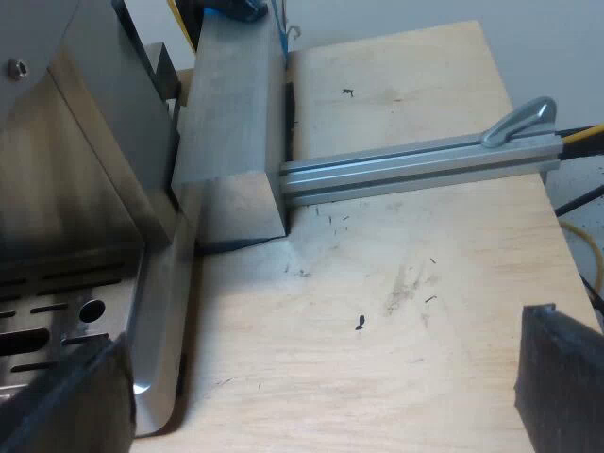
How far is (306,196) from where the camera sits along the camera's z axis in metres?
0.515

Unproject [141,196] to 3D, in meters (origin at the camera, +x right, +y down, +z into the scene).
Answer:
(-0.122, -0.029, 0.415)

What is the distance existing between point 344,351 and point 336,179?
0.158 metres

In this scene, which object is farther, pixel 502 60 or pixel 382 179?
pixel 502 60

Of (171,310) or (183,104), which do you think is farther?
(183,104)

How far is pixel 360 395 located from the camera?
1.286ft

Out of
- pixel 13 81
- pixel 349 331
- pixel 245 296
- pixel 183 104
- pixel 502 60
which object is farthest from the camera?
pixel 502 60

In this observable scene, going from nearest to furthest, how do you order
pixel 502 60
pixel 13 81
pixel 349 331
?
pixel 13 81 → pixel 349 331 → pixel 502 60

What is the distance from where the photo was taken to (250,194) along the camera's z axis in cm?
46.1

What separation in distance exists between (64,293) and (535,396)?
38.7 cm

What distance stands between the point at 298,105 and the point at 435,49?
168mm

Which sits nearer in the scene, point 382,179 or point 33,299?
point 33,299

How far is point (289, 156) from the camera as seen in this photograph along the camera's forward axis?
57.0cm

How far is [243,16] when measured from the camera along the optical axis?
594mm

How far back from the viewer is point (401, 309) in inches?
17.01

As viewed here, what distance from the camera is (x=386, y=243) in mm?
477

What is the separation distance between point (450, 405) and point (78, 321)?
0.846ft

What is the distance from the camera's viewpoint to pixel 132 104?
0.423 meters

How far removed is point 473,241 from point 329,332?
0.454 feet

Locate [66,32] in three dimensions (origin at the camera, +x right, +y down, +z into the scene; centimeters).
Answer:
(-13.6, -11.4, 32.3)

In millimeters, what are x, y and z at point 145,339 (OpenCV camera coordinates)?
(-111, 69, 388)

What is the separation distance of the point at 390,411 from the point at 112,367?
31.1cm

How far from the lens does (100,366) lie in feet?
0.301
